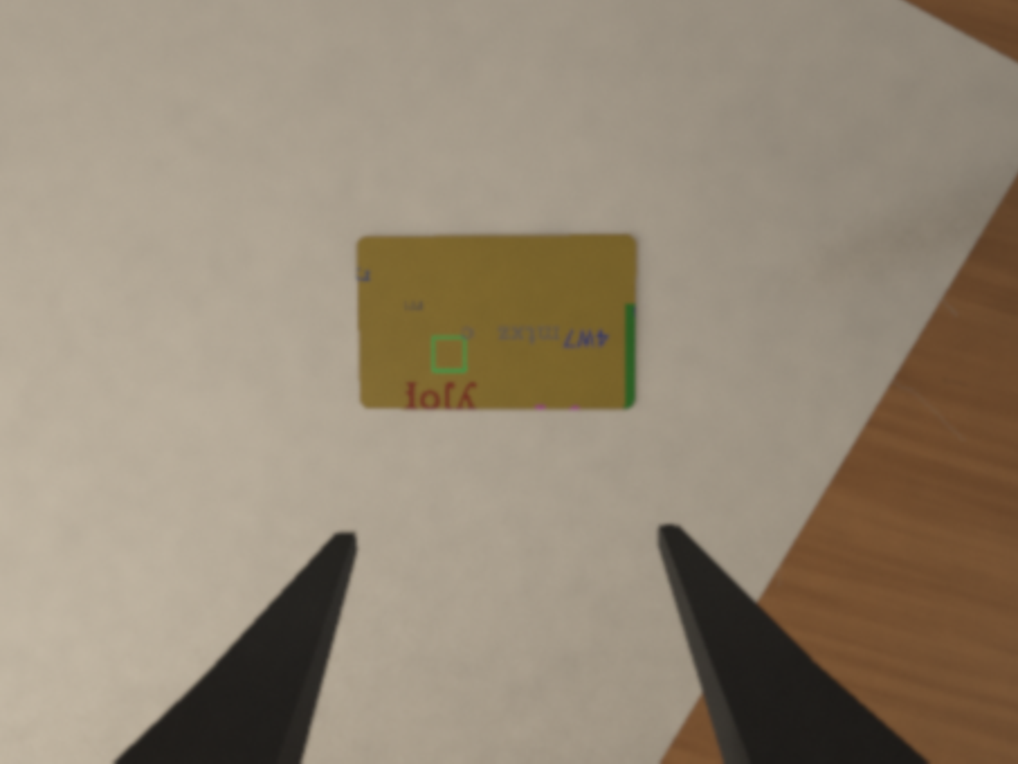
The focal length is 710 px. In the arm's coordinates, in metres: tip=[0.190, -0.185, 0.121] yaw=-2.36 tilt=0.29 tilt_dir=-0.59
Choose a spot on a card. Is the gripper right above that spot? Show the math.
Card: at (497, 322)
Spot straight below the gripper: (520, 451)
Offset right in the image ≈ -0.007 m
Offset up in the image ≈ 0.040 m
Image right, in the arm's axes = (cos(yaw), sin(yaw)) = (cos(-2.36), sin(-2.36)) = (-0.710, -0.704)
Image up, in the arm's axes = (-sin(yaw), cos(yaw)) = (0.704, -0.710)
Move = offset right · image right + offset up · image up = -0.007 · (-0.710, -0.704) + 0.040 · (0.704, -0.710) = (0.033, -0.023) m
Target = tip + move = (0.190, -0.185) + (0.033, -0.023) = (0.223, -0.208) m
Distance to move = √(0.033² + (-0.023)²) = 0.040 m
Lined up (within 0.02 m)? 0.040 ≥ 0.02, so no
